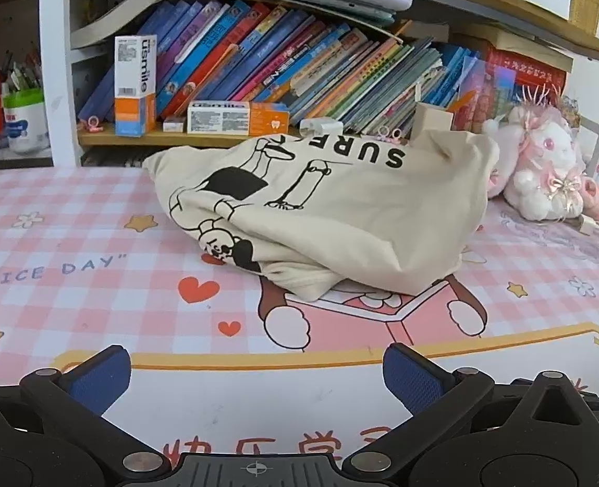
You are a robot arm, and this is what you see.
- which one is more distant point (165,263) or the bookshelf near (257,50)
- the bookshelf near (257,50)
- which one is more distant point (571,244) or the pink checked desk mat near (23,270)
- point (571,244)
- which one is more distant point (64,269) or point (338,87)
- point (338,87)
